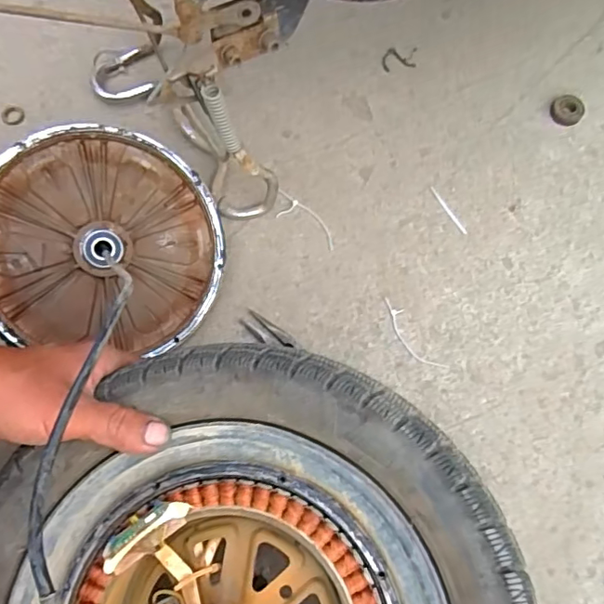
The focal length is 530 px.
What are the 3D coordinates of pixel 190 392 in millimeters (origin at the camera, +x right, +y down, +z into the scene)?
(-71, 57, 335)

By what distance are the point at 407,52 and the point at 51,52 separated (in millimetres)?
407

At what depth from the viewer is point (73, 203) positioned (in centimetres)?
47.4

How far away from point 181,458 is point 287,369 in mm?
94

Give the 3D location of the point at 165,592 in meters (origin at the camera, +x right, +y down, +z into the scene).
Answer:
(-0.089, 0.189, 0.345)

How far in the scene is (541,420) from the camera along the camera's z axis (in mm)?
488

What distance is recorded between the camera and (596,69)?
1.978ft

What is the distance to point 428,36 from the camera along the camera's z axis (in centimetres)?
61.4

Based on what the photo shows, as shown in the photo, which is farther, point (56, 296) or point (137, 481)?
point (56, 296)

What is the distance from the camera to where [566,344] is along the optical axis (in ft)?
1.68

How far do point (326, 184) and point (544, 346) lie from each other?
0.27 meters

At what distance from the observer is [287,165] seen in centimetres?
56.6

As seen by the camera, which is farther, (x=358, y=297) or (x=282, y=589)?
(x=358, y=297)

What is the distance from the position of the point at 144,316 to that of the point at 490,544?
34.6 centimetres

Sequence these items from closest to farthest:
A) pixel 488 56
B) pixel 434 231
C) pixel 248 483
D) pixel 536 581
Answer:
pixel 248 483 → pixel 536 581 → pixel 434 231 → pixel 488 56

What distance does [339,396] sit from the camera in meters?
0.33

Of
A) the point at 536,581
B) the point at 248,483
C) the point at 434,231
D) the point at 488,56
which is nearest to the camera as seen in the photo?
the point at 248,483

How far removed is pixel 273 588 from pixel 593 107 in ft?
1.90

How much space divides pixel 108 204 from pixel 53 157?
2.33 inches

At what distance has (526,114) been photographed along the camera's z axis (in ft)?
1.92

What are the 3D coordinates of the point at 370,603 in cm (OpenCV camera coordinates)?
(4.1, 18.1, 31.9)

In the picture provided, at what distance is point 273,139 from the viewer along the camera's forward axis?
0.57 m

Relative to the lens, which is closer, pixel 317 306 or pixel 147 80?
pixel 317 306
